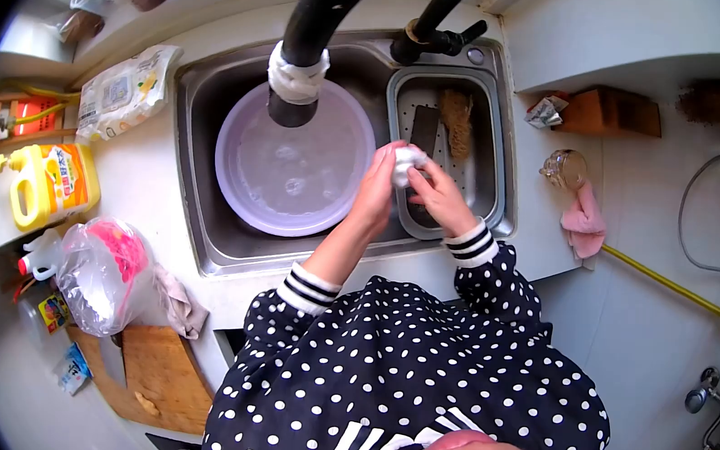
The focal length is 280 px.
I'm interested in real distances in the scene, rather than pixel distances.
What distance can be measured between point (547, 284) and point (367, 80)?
73.0cm

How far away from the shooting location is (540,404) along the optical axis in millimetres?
163

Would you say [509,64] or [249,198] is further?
[249,198]

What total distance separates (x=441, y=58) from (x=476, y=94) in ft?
0.371

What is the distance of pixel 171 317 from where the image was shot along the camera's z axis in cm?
41.2

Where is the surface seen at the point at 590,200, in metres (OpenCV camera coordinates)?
(0.471, -0.058, 0.427)

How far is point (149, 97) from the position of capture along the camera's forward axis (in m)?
0.316

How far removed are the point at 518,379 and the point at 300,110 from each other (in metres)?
0.324

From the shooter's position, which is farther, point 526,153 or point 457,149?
point 457,149

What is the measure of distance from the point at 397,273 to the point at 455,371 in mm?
247

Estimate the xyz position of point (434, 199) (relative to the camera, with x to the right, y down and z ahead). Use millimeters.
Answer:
(95, -33, 348)

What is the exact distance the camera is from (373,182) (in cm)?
34.2

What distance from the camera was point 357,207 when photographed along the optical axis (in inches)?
13.77

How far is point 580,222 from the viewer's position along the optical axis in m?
0.440

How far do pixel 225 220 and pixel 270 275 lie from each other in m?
0.200

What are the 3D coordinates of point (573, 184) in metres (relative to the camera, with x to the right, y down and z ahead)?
(0.428, -0.089, 0.436)

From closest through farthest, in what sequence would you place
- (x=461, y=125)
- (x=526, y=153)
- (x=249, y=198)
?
(x=526, y=153) → (x=461, y=125) → (x=249, y=198)

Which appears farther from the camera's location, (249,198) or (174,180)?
(249,198)

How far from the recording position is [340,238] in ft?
1.131

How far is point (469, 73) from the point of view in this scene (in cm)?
45.2

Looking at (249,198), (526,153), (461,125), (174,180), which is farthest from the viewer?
(249,198)

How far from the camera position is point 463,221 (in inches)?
13.53

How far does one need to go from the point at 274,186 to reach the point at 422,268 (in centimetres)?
35.7
